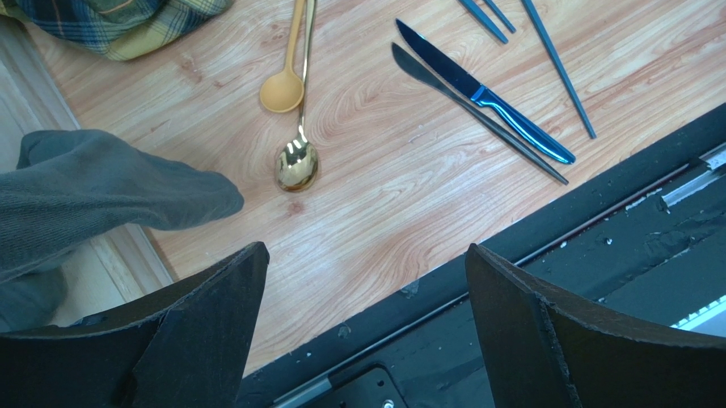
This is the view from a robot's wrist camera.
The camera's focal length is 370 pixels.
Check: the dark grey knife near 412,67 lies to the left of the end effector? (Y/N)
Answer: N
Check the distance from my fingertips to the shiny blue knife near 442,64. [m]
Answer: Roughly 0.265 m
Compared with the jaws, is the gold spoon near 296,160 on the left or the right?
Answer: Left
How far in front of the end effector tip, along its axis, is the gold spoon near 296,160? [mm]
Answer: Roughly 159 mm
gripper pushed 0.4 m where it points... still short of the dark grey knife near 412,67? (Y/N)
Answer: N
